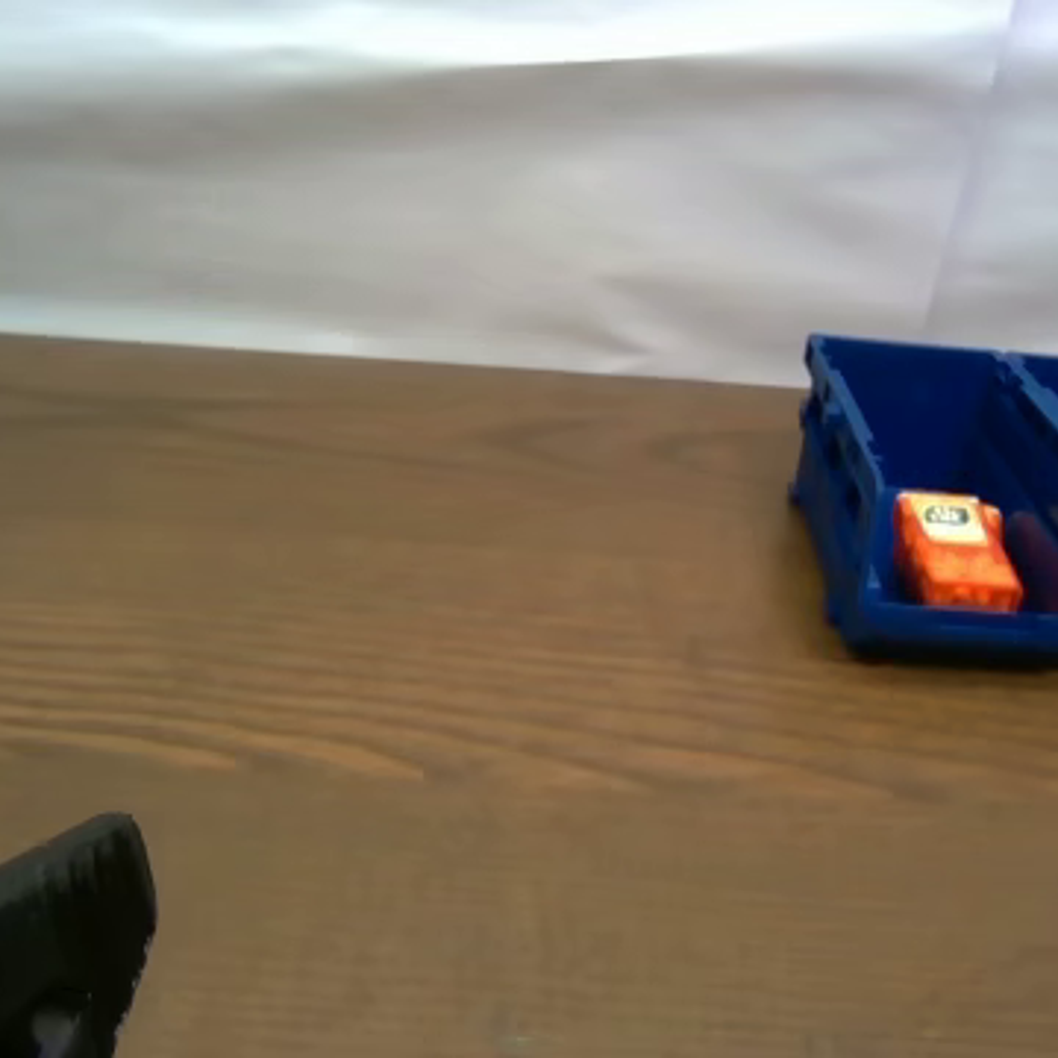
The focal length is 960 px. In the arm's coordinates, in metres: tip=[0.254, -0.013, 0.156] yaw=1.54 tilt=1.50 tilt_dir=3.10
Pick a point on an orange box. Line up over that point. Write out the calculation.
Orange box: pixel (947, 527)
Spot straight below the gripper: below the image
Offset right in the image ≈ 0.138 m
Offset up in the image ≈ 0.279 m
Image right, in the arm's axes = (cos(yaw), sin(yaw)) = (cos(1.54), sin(1.54)) = (0.031, 1.000)
Image up, in the arm's axes = (-sin(yaw), cos(yaw)) = (-1.000, 0.031)
Move = offset right * image right + offset up * image up = 0.138 * (0.031, 1.000) + 0.279 * (-1.000, 0.031) = (-0.275, 0.147) m
New position = tip + move = (0.254, -0.013) + (-0.275, 0.147) = (-0.021, 0.134) m
Length of the move = sqrt((-0.275)^2 + 0.147^2) = 0.312 m
Lined up already (within 0.02 m)? 0.312 >= 0.02, so no
